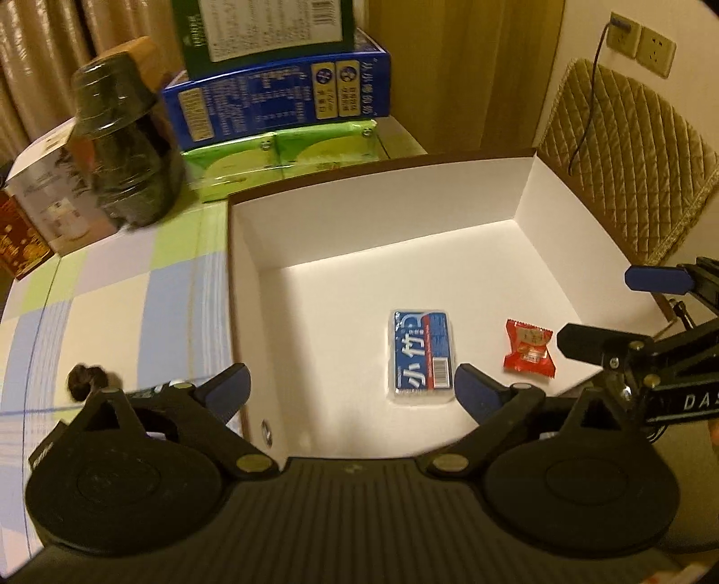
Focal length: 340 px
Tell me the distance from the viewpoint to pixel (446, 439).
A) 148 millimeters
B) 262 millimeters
B
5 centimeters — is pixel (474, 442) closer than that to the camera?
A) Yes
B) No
B
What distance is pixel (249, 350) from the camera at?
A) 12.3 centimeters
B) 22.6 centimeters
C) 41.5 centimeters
B
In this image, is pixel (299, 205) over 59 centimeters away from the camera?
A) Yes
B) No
B
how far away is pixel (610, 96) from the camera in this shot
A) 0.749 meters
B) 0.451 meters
B
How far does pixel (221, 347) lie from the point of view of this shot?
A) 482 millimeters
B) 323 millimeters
B
